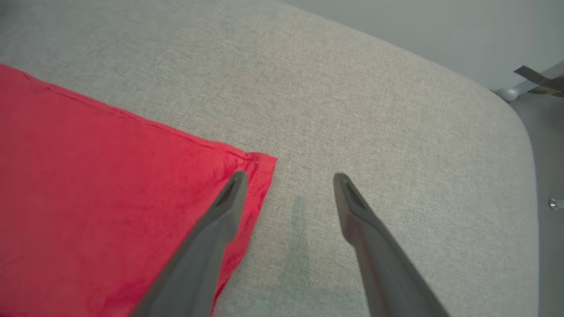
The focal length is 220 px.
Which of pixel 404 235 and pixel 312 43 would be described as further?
pixel 312 43

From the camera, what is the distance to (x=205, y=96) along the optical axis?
7.48 inches

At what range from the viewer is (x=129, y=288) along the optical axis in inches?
5.52

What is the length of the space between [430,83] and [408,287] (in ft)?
0.881

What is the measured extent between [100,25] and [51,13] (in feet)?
0.172

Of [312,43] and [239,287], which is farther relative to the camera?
[312,43]

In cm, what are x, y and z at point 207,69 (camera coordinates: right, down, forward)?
(-6.8, -8.1, 19.9)

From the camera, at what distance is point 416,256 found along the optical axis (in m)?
0.182

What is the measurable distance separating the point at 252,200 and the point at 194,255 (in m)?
0.101

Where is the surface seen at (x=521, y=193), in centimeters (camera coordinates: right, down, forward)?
(26.5, 4.0, 22.5)

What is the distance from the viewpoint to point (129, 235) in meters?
0.149

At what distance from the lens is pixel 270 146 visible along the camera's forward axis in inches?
7.32

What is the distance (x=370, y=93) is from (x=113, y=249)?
10.12 inches

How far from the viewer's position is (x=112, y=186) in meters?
0.156

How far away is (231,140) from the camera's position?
182mm

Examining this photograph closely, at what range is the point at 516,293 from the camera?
0.189 meters

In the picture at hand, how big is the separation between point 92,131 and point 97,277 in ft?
0.349

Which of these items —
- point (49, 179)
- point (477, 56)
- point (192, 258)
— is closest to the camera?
point (192, 258)

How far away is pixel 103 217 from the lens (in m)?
0.150

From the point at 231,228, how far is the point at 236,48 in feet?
0.619

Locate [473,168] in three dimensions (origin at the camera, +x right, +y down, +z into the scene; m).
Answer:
(0.200, 0.012, 0.220)

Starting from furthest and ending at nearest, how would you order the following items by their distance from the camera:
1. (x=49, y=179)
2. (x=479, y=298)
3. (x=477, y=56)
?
1. (x=477, y=56)
2. (x=479, y=298)
3. (x=49, y=179)

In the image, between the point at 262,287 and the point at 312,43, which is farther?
the point at 312,43
